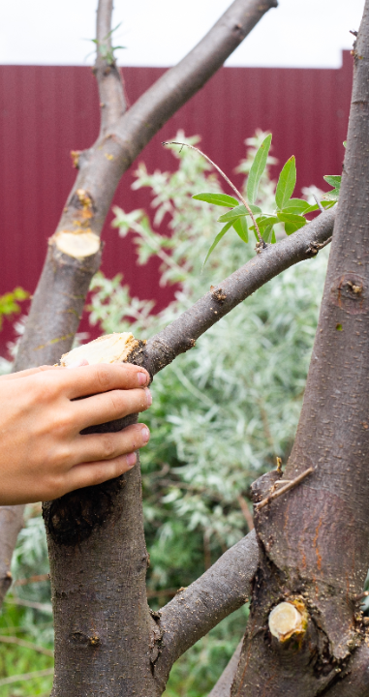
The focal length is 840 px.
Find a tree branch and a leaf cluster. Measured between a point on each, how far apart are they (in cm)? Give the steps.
Tree branch: pixel (234, 292), depth ≈ 65.4 cm
Leaf cluster: pixel (282, 201), depth ≈ 67.7 cm
Gap across the image ≈ 8.5 cm
Depth gap = 67.7 - 65.4 = 2.3 cm
Total distance = √(gap across the image² + depth gap²) = √(8.5² + 2.3²) = 8.8 cm
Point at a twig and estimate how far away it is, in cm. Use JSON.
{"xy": [228, 181], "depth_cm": 64.7}
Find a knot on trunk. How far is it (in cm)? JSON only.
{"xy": [80, 512], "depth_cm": 57.5}
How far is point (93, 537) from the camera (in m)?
0.575
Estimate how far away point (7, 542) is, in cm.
95.5
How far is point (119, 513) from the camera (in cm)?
58.2
